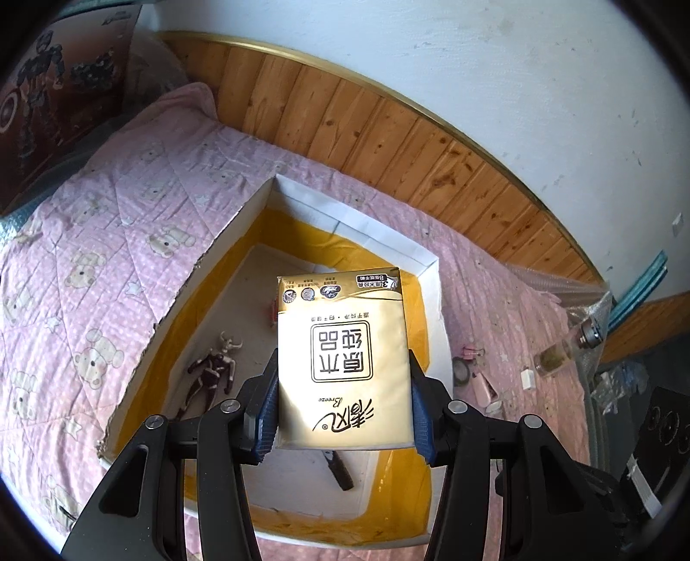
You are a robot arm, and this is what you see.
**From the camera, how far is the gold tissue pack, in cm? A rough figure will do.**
9 centimeters

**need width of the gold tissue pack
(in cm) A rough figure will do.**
5 centimeters

